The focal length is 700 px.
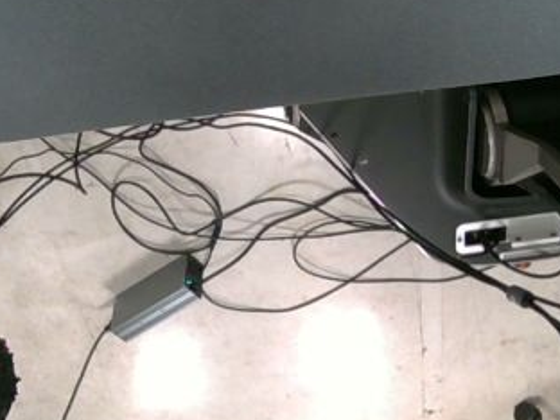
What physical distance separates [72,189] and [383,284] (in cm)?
67.5

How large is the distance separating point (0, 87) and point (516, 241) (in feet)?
2.980

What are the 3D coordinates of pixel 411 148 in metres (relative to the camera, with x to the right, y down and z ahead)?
(0.173, -0.081, 0.914)

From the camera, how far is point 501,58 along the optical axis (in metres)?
0.202

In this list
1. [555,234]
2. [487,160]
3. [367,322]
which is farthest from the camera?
[367,322]

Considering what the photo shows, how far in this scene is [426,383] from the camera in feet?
5.733

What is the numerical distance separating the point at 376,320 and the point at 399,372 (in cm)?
21.0

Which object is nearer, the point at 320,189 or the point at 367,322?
the point at 320,189

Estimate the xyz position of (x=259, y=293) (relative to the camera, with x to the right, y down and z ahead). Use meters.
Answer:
(-0.044, 0.180, 1.507)

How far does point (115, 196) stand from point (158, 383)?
57.2cm

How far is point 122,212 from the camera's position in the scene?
1345 mm

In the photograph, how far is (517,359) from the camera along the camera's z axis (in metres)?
1.710

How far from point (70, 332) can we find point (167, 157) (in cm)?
53.1

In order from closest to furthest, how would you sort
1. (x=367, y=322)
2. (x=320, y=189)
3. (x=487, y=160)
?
1. (x=487, y=160)
2. (x=320, y=189)
3. (x=367, y=322)

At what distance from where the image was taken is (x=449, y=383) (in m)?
1.753

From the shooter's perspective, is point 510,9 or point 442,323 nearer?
point 510,9

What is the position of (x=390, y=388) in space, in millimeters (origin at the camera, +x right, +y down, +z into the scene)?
(277, 448, 1750)

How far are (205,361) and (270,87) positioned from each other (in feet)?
4.933

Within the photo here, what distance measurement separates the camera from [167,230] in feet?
4.533

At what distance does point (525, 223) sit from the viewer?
98.2 cm

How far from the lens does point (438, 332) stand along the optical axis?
5.338 ft

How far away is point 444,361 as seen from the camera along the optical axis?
5.572ft

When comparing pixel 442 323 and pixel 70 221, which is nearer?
pixel 70 221
